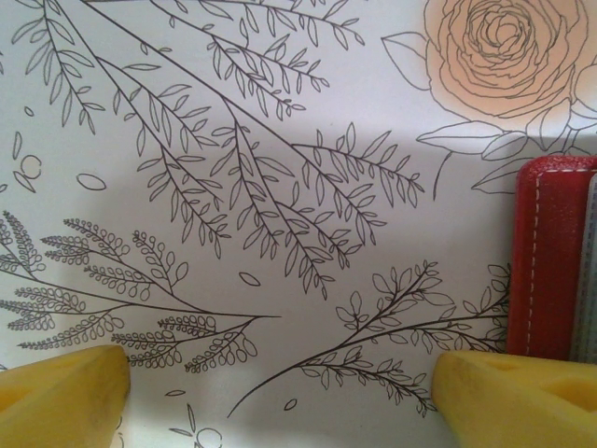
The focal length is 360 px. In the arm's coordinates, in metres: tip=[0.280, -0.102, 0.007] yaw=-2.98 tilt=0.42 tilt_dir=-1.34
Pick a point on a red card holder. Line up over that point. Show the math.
Red card holder: at (552, 189)
Going straight down, the gripper lands at: (308, 357)
Offset right in the picture ≈ 0.053 m
Offset up in the picture ≈ 0.041 m
Picture right, in the arm's axes = (cos(yaw), sin(yaw)) = (cos(-2.98), sin(-2.98)) = (-0.987, -0.161)
Picture up, in the arm's axes = (-sin(yaw), cos(yaw)) = (0.161, -0.987)
Move = offset right × picture right + offset up × picture up = 0.053 × (-0.987, -0.161) + 0.041 × (0.161, -0.987) = (-0.046, -0.049) m
New position = tip + move = (0.280, -0.102) + (-0.046, -0.049) = (0.234, -0.151) m
Length of the move = √((-0.046)² + (-0.049)²) = 0.067 m
Lined up before the move (within 0.02 m)? 0.067 ≥ 0.02, so no
